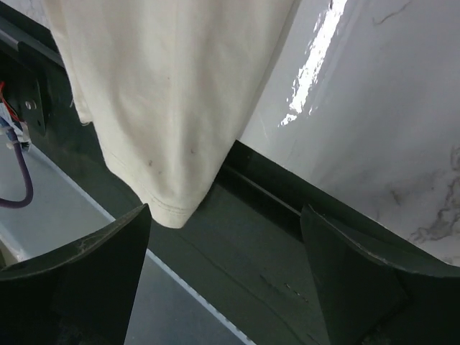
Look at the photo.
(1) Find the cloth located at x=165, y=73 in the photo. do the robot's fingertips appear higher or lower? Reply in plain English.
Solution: The robot's fingertips are lower in the photo.
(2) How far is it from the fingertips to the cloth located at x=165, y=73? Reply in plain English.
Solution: Measured at the fingertips, my distance to the cloth located at x=165, y=73 is 8.3 cm.
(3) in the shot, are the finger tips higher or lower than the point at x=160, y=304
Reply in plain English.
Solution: In the shot, the finger tips appear higher than the point at x=160, y=304.
